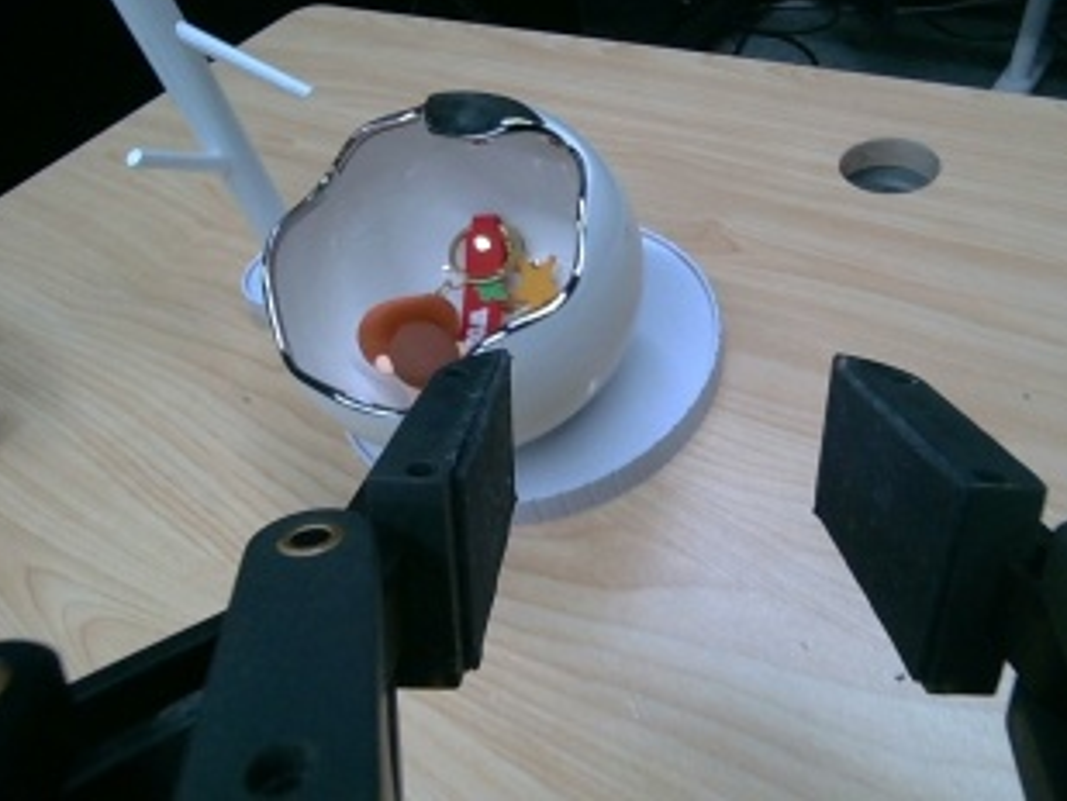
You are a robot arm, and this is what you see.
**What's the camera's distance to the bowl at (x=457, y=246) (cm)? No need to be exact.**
Maybe 32 cm.

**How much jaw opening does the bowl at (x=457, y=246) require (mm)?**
Around 119 mm across.

